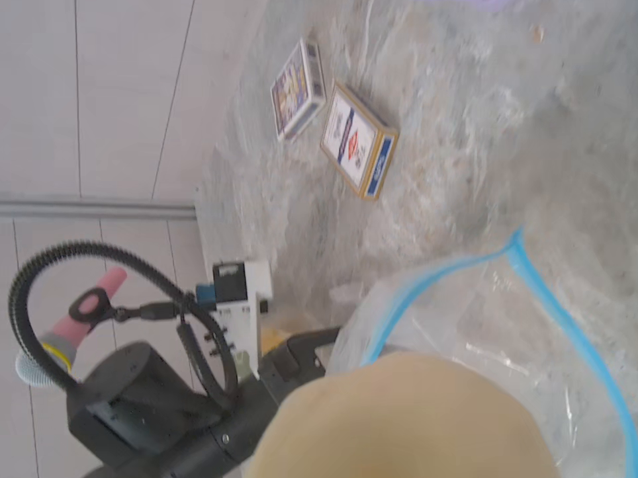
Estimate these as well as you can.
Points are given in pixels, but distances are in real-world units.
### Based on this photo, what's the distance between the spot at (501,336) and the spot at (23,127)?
~78 cm

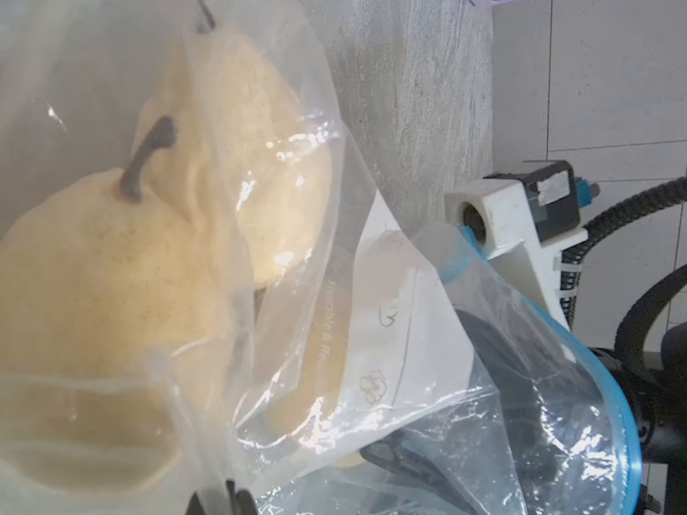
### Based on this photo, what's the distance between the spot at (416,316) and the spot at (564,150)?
~51 cm

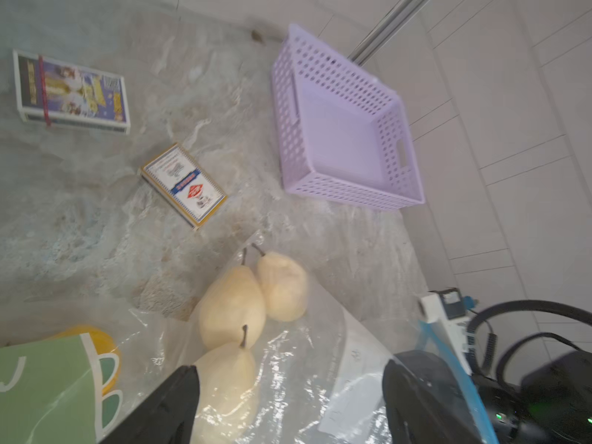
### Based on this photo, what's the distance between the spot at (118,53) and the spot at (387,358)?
~46 cm

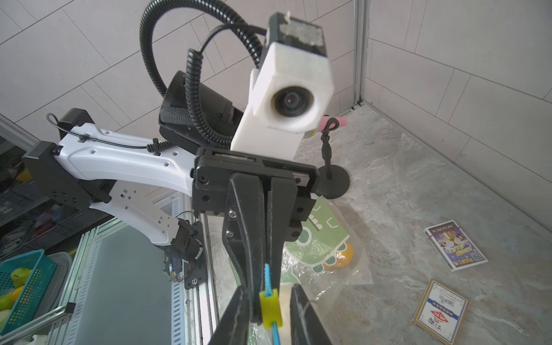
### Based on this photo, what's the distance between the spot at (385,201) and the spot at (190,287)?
~59 cm

